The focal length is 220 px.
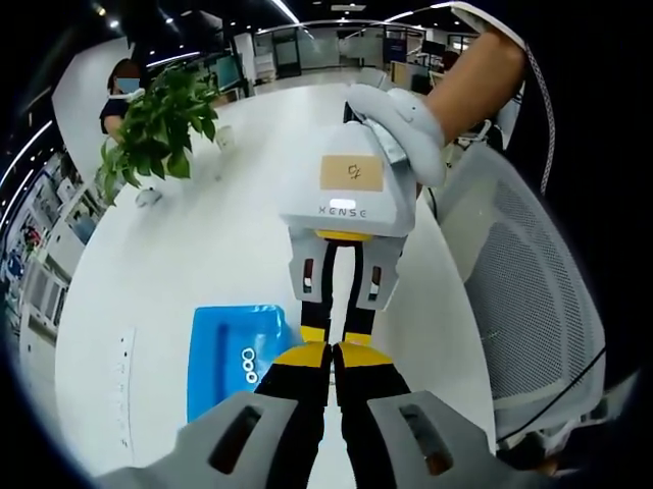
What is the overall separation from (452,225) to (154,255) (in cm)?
62.3

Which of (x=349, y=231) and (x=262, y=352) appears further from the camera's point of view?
(x=262, y=352)

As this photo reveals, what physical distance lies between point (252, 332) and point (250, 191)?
320mm

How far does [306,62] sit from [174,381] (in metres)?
6.852

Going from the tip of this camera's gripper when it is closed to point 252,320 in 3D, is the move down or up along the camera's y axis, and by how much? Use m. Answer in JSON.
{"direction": "down", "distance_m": 0.036}

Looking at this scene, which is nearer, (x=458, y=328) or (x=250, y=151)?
(x=458, y=328)

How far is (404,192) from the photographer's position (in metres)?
0.096

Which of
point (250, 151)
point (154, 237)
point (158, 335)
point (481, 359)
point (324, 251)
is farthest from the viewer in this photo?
point (250, 151)

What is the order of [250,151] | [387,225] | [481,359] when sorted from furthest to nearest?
[250,151] > [481,359] > [387,225]

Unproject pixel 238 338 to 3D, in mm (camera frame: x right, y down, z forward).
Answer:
(-126, 126, 253)

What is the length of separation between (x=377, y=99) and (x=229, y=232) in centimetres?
37.2

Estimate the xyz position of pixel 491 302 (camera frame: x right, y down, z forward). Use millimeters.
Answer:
(250, 88, 260)

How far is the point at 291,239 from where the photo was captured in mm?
159

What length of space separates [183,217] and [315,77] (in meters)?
5.366

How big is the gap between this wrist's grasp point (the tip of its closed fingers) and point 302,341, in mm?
157

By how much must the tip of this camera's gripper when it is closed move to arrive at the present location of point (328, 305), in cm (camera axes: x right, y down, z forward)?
(-0.6, -1.2, 5.0)

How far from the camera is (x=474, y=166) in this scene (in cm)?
28.9

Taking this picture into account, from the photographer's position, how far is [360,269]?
0.159 meters

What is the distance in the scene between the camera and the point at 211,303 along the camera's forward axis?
0.952 feet

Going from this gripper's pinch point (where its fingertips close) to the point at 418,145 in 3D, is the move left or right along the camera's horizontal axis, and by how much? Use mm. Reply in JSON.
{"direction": "right", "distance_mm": 33}

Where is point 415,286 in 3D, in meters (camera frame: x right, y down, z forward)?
(0.120, 0.059, 0.287)

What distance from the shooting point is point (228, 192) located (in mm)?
463

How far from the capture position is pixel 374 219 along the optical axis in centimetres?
8.4

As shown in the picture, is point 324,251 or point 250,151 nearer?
point 324,251

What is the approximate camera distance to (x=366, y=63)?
4575 millimetres

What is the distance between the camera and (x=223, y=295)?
29.7 centimetres

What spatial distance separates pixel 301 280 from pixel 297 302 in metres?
0.136
